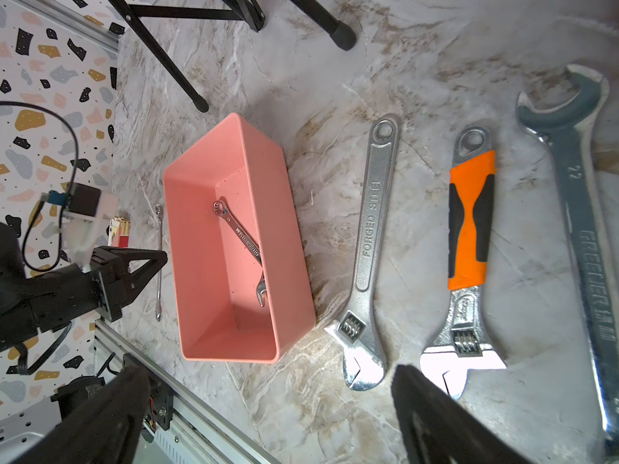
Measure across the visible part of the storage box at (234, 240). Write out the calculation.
True span ≈ 16.6 cm
Edge pixels: (171, 248), (299, 232)
Apparent span = √((299 − 171)² + (248 − 232)²) = 129 px
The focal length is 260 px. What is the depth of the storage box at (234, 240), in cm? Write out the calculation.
Depth = focal length × true span ÷ apparent span = 260 × 16.6 ÷ 129 = 33.5 cm
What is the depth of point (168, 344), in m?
0.497
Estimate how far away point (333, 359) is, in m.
0.283
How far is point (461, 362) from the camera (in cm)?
20.4
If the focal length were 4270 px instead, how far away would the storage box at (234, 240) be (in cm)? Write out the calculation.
Depth = focal length × true span ÷ apparent span = 4270 × 16.6 ÷ 129 = 549.5 cm
